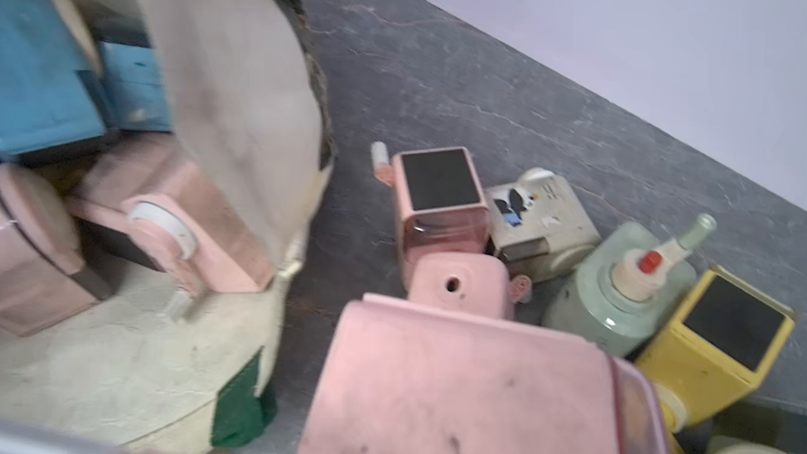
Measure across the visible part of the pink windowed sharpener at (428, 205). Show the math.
Actual span ≈ 5.6 cm
Edges: (395, 214), (482, 192)
Span in the image = √((482 − 395)² + (214 − 192)²) = 90 px
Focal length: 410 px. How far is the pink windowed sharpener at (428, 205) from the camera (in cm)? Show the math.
Depth = focal length × actual span / span in the image = 410 × 5.6 / 90 = 25.5 cm
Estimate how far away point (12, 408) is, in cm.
22.6
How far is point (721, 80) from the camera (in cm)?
35.9
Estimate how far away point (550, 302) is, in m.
0.31
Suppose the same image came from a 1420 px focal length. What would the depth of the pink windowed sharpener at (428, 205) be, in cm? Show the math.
Depth = focal length × actual span / span in the image = 1420 × 5.6 / 90 = 88.4 cm
